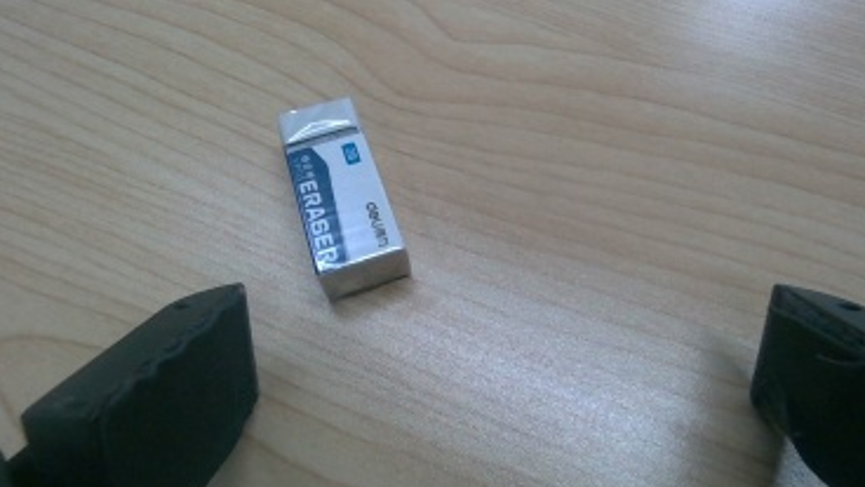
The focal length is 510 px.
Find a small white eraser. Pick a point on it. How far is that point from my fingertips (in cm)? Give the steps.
Where the fingertips would meet: pixel (497, 302), depth ~ 11.2 cm
Small white eraser: pixel (342, 196), depth ~ 10.4 cm
Forward = object depth - fingertip depth = 10.4 - 11.2 = -0.8 cm
Right of the fingertips ~ -3.2 cm
Down from the fingertips ~ -2.2 cm
Distance = sqrt(forward**2 + right**2 + down**2) = sqrt((-0.8)**2 + (-3.2)**2 + (-2.2)**2) = 4.0 cm
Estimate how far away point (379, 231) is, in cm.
10.0
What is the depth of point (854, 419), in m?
0.07
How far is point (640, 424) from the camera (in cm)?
9.5
